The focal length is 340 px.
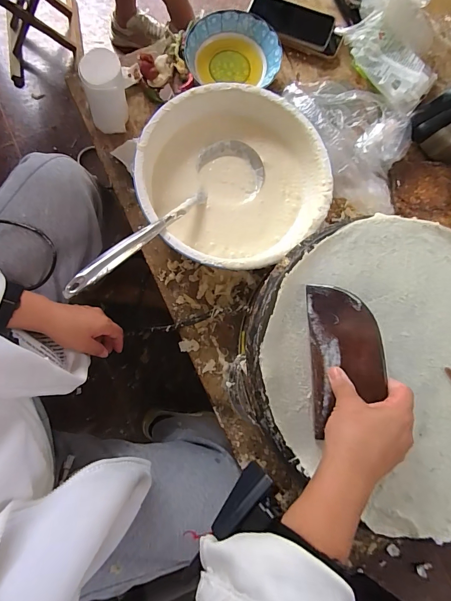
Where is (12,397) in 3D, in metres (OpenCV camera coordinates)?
(-0.214, 0.095, 0.324)

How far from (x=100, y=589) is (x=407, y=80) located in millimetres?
908

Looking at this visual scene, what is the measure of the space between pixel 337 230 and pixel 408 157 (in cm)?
31.6

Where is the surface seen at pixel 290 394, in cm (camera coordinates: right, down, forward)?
(7.1, 10.7, 43.7)

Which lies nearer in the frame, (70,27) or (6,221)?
(6,221)

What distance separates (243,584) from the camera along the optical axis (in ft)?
0.929

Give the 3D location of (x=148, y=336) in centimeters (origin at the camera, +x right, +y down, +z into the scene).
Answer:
(-23.8, 10.0, 100.2)

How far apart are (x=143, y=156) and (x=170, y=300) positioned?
0.763 feet

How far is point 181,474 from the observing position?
0.526 meters

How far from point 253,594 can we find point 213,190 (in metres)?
0.476

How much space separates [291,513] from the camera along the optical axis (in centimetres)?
32.0

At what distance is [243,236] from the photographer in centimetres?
54.7

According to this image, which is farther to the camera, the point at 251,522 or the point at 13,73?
the point at 13,73

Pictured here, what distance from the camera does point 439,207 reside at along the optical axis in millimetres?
639

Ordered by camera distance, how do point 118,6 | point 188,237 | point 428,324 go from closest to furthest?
1. point 428,324
2. point 188,237
3. point 118,6

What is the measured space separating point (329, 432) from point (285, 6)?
74.0 cm

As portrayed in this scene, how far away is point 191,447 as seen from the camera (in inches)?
23.48

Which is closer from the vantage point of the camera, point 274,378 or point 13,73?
point 274,378

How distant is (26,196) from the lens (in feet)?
1.385

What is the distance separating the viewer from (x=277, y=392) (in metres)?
0.436

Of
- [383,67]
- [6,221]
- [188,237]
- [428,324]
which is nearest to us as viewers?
[6,221]

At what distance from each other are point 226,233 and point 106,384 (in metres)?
0.666

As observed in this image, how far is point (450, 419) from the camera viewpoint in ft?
1.498
